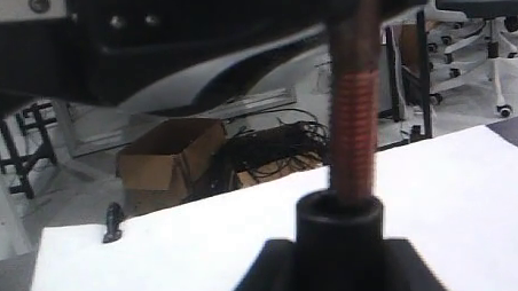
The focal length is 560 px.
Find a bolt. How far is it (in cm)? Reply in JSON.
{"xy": [40, 5], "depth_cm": 12.9}
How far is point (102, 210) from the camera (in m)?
2.234
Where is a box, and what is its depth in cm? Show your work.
Location: (162, 165)
Opposite edges: (120, 177), (217, 150)
Apparent size = √((217 - 120)² + (177 - 150)²) = 101 px
True size ≈ 36.1 cm
Distance from the camera = focal length · true size / apparent size = 560 · 36.1 / 101 = 200.2 cm
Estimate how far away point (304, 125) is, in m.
2.260
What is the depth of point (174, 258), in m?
0.620
